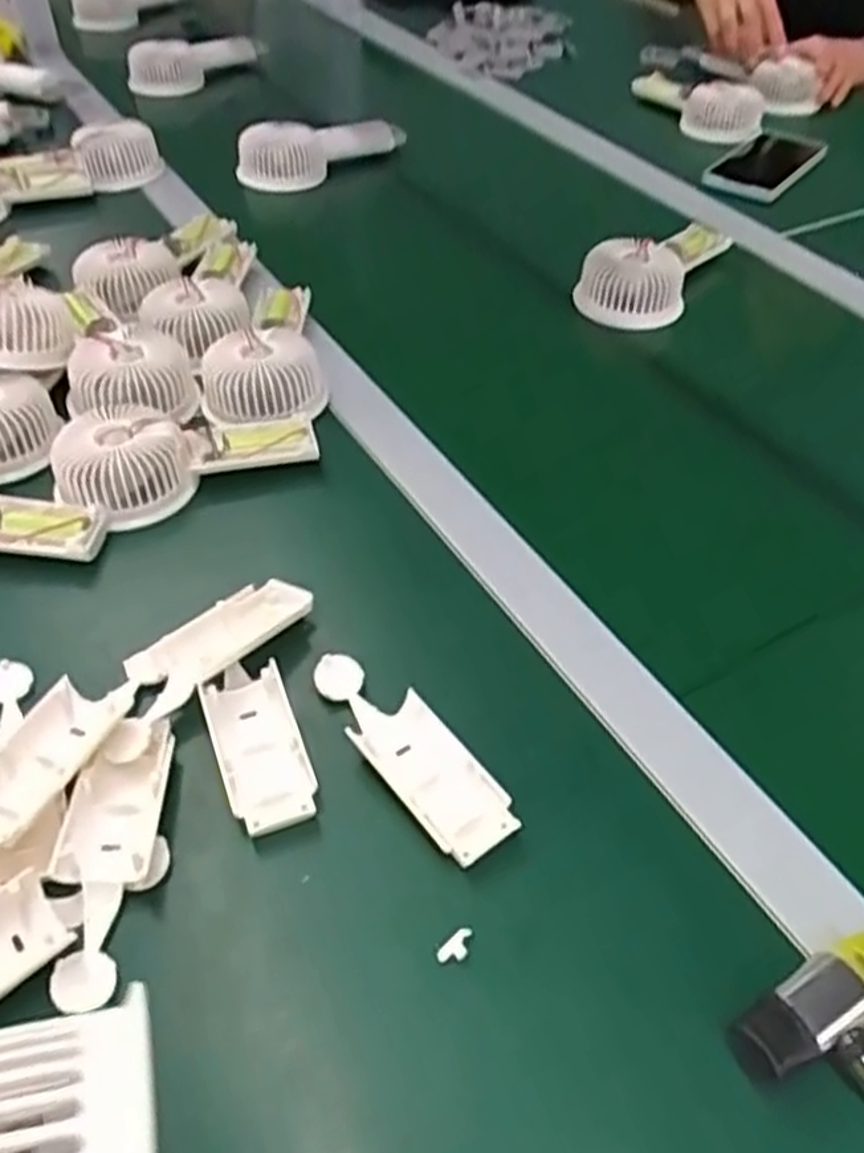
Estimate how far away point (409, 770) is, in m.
0.436
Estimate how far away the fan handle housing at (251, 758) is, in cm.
44.4
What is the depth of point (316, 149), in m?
0.870
